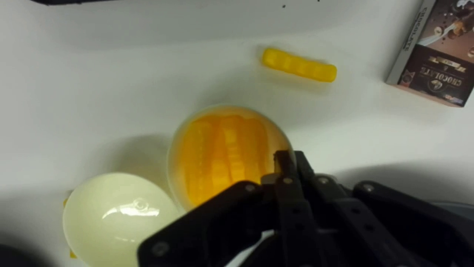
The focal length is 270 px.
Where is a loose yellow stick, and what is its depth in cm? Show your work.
Position in the image: (299, 65)
Endpoints: (261, 55), (335, 77)
Size in the image = √((335 − 261)² + (77 − 55)²) = 77 px
Actual size ≈ 5.3 cm
Depth = focal length × actual size / size in the image = 270 × 5.3 / 77 = 18.6 cm
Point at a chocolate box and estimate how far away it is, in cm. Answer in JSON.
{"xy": [437, 56], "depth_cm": 17.4}
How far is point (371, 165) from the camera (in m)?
0.211
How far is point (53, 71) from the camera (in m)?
0.200
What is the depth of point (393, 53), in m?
0.192
